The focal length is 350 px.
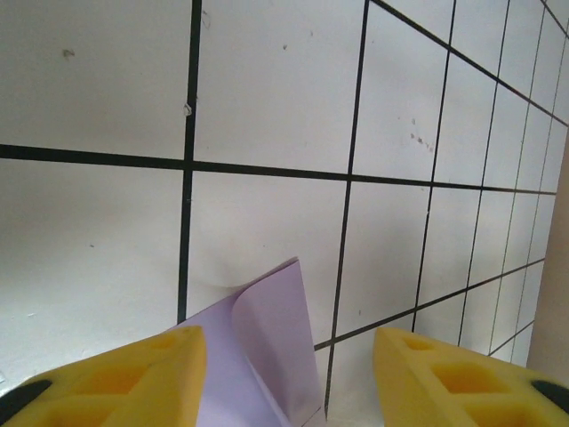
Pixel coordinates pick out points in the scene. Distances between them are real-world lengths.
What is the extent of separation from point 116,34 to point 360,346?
8.65 inches

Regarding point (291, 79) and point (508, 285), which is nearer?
point (291, 79)

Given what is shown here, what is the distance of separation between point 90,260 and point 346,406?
0.196 m

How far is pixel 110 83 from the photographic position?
11.6cm

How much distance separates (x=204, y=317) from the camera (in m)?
0.153

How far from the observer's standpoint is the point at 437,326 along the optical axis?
1.032 ft

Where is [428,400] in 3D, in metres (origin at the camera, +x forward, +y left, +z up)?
(0.061, -0.025, -0.032)

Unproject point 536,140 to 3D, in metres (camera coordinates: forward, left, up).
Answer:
(0.425, -0.310, 0.092)

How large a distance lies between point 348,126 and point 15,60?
150 mm

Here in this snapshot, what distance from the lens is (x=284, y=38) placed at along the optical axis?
6.27 inches

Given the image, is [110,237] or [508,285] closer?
[110,237]

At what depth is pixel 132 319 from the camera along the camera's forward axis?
0.132 metres

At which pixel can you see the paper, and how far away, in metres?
(267,346), 0.180 metres

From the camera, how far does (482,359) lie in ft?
0.233

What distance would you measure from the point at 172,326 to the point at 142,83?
0.095m

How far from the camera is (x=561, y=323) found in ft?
1.842

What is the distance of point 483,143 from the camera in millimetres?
321

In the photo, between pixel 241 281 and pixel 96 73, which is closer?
pixel 96 73
